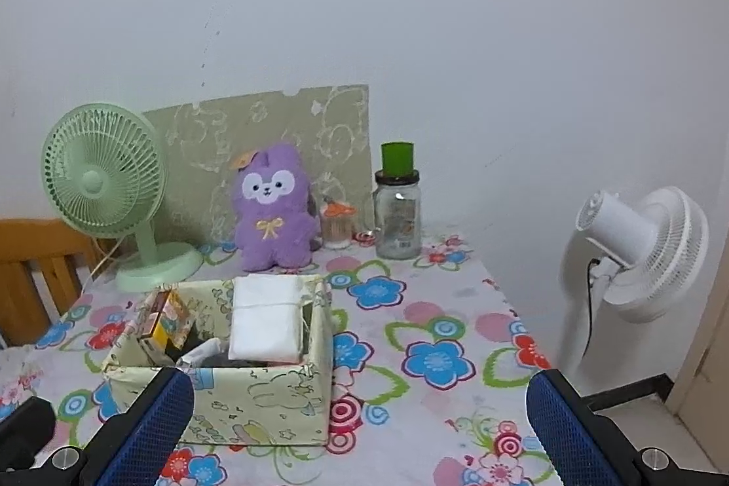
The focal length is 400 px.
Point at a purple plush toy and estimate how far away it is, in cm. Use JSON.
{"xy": [271, 208], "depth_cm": 64.3}
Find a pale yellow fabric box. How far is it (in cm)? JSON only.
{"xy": [256, 405], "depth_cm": 30.3}
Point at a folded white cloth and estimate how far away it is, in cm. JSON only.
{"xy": [268, 323], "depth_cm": 38.3}
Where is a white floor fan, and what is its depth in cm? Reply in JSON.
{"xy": [646, 253], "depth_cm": 62.6}
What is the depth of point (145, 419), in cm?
8.1
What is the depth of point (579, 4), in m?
0.615
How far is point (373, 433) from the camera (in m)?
0.346
